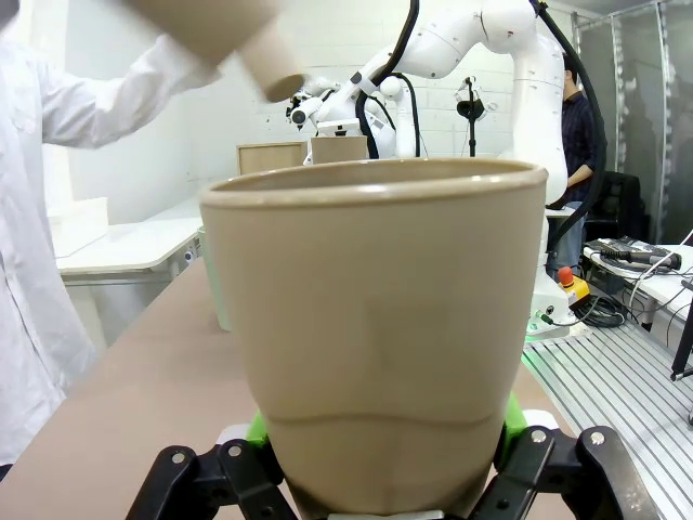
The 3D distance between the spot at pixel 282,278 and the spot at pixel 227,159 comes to 355 centimeters.
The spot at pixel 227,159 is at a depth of 331 centimeters.
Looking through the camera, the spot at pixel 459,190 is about 6 centimeters away.
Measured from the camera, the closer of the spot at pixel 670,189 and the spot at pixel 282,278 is the spot at pixel 282,278.
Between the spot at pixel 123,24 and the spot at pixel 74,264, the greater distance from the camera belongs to the spot at pixel 123,24.
